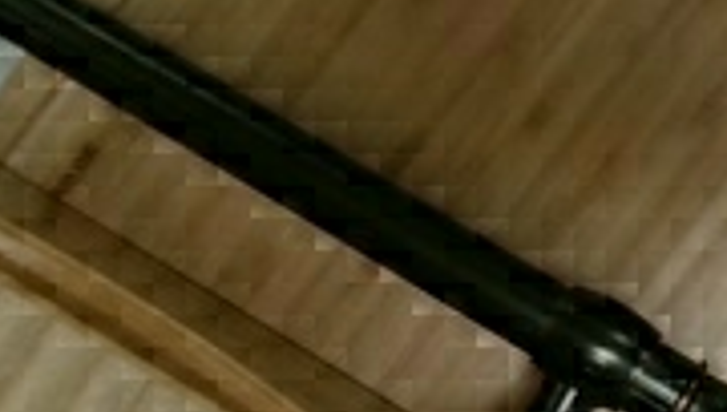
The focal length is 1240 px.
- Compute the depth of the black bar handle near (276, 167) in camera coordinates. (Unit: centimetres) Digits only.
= 35.4
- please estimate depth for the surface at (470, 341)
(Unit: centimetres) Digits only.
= 40.8
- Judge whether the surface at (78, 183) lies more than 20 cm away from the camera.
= yes
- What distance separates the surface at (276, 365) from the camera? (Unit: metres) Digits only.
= 0.361
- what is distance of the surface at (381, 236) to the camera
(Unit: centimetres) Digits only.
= 34.6
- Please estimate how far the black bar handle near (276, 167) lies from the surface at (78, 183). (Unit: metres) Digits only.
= 0.113
